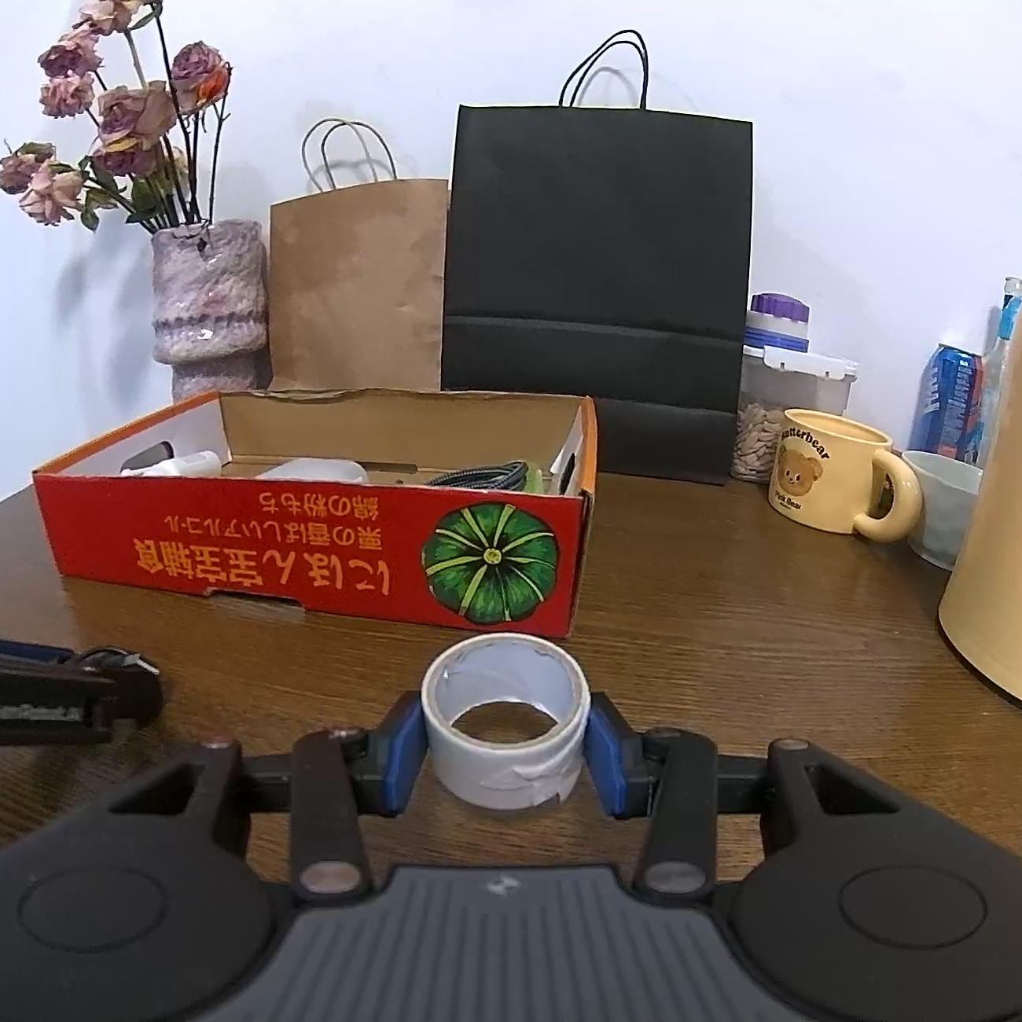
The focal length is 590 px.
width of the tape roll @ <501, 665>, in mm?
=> roughly 36 mm
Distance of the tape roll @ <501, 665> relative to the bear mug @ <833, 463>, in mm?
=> Looks like 346 mm.
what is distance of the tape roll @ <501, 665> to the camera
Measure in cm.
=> It's roughly 15.5 cm from the lens.
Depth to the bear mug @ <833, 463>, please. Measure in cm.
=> The camera is 37.9 cm from the bear mug @ <833, 463>.
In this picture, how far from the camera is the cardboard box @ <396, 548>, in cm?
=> 25.4 cm.
